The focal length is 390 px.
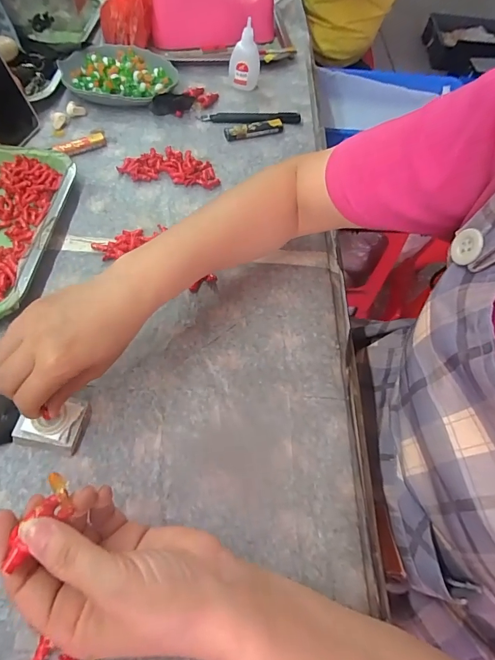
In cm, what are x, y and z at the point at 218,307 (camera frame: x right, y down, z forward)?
(-3.1, -2.4, 38.3)

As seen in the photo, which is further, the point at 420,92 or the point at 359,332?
the point at 420,92

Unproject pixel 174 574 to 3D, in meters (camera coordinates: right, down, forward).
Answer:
(-0.038, 0.119, 0.199)

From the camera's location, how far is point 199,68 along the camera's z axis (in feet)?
1.867

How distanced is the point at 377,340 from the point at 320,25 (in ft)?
2.994

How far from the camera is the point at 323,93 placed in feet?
2.892

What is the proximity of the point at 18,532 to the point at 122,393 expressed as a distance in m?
0.145

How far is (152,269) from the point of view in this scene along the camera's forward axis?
0.286 m

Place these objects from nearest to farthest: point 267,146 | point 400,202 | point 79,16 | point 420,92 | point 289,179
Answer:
point 400,202, point 289,179, point 267,146, point 79,16, point 420,92

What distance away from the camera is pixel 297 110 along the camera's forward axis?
1.756 ft

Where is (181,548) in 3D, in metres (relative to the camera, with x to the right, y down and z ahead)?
(-0.038, 0.119, 0.221)

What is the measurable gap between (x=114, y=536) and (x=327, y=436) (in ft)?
0.594

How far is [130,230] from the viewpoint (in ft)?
1.345

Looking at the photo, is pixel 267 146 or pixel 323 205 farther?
pixel 267 146

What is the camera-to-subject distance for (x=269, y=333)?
37.7 cm

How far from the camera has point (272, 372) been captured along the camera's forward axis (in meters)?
0.360

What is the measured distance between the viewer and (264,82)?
57.6cm

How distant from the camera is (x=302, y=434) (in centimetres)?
33.7

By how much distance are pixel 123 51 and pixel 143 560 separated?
0.623 metres

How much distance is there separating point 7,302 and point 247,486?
0.861 feet

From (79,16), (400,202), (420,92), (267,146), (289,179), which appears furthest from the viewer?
(420,92)

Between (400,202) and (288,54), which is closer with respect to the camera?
(400,202)

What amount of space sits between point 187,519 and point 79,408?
11.9 centimetres
